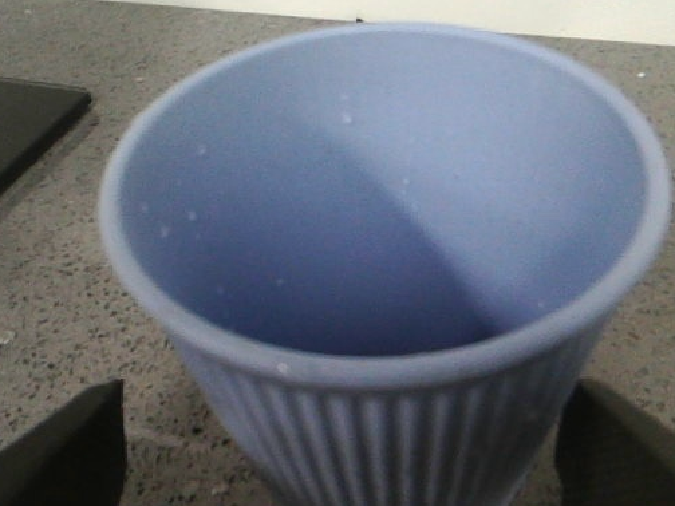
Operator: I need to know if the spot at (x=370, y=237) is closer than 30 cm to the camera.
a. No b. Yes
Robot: b
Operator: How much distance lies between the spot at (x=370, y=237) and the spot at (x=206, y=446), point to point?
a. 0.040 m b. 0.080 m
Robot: b
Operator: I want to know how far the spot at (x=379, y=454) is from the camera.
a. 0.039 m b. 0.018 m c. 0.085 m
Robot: c
